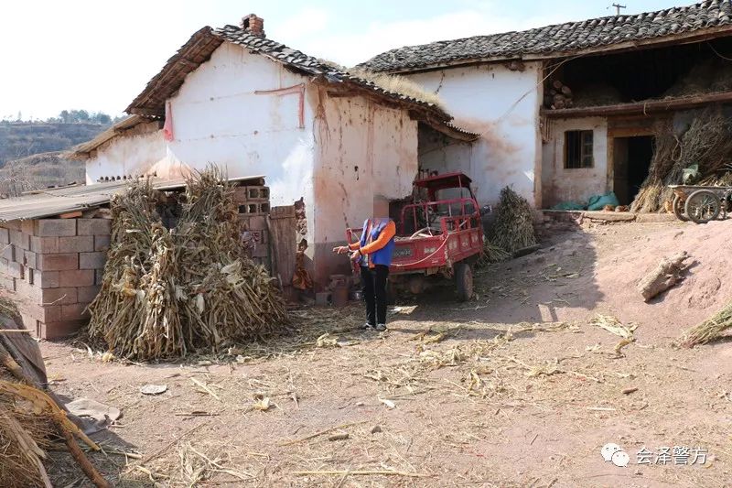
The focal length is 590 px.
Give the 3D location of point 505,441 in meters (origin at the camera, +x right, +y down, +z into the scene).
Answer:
(1.04, 1.47, 4.43)

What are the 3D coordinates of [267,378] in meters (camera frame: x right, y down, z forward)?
(-1.01, 1.38, 6.11)

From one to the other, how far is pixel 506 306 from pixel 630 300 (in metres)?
1.81

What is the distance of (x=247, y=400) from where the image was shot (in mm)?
5453

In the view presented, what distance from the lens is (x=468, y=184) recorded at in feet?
38.2

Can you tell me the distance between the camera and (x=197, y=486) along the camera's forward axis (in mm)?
3822

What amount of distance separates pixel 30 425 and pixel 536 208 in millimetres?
12055

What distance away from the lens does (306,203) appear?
1019cm

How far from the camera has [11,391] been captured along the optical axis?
3.41 m

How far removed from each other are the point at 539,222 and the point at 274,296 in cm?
768

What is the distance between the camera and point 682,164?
12.5 metres

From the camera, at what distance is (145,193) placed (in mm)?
8008

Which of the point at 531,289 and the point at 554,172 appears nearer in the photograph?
the point at 531,289

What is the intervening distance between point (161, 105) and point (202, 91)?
1514 mm

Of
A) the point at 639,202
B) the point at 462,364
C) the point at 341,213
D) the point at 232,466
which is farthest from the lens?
the point at 639,202

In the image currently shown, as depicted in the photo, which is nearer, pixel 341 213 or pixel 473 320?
pixel 473 320

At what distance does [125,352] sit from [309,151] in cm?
466

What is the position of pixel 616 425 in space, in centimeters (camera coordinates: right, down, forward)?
(195, 141, 462)

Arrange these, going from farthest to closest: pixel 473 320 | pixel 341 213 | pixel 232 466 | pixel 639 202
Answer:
pixel 639 202 > pixel 341 213 > pixel 473 320 > pixel 232 466

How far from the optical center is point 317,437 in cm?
457

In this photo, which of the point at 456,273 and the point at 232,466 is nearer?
the point at 232,466

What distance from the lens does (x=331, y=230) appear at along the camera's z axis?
10.5 m

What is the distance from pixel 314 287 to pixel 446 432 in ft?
18.9
